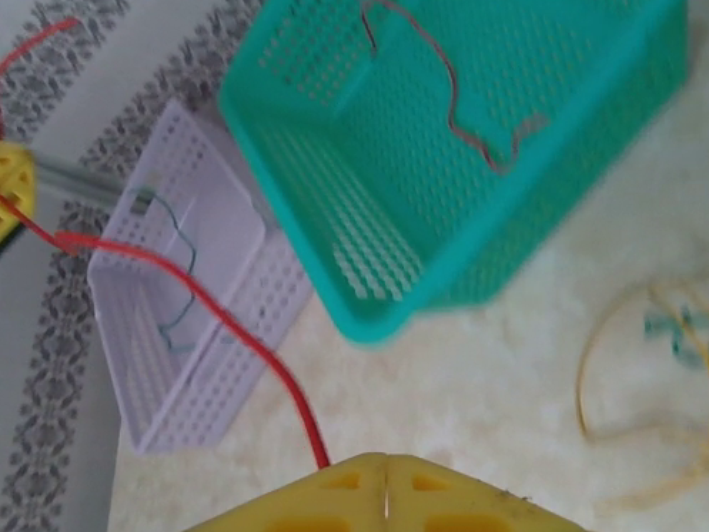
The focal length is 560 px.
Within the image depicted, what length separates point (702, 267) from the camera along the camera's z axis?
278 mm

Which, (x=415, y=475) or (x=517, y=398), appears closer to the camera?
(x=415, y=475)

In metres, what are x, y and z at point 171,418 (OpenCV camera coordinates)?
(-0.159, 0.133, 0.496)

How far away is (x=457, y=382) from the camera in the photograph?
372 mm

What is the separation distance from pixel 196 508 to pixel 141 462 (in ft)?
0.473

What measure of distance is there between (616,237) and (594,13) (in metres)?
0.154

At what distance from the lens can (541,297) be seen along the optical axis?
13.46 inches

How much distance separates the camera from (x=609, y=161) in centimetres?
31.8

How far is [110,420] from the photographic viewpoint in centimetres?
79.8

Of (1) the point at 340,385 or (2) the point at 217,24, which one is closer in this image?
(1) the point at 340,385

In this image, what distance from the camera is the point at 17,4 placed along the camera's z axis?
0.591 meters

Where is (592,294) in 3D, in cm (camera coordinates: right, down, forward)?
(13.9, 1.7, 31.8)

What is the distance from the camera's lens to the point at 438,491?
0.249 feet

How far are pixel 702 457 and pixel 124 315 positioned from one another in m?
0.613

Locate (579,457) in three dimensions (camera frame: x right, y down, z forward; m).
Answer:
(0.123, 0.105, 0.299)

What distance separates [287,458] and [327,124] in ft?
1.015

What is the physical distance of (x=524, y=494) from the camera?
0.317 meters

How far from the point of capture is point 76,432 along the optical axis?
0.764 meters

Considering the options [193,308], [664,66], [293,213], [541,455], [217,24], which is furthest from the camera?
[193,308]

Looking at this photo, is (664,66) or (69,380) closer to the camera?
(664,66)

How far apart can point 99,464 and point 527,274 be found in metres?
0.669

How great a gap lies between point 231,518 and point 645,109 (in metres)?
0.307

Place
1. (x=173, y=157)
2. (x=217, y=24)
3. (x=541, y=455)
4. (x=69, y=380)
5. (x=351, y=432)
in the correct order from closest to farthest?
(x=541, y=455) < (x=351, y=432) < (x=217, y=24) < (x=173, y=157) < (x=69, y=380)
